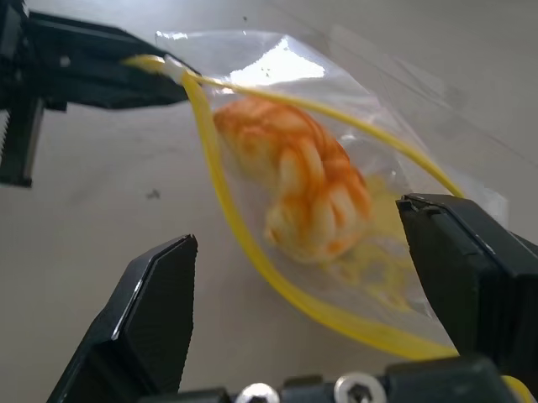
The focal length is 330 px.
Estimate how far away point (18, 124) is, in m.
0.131
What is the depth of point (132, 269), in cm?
7.8
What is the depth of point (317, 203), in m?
0.136
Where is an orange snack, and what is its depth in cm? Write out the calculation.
Pixel: (318, 214)
Edges: (265, 99), (336, 256)
Apparent size = √((336 − 265)² + (256 − 99)²) = 172 px
Real size ≈ 7.5 cm
Depth = focal length × real size ÷ apparent size = 330 × 7.5 ÷ 172 = 14.4 cm
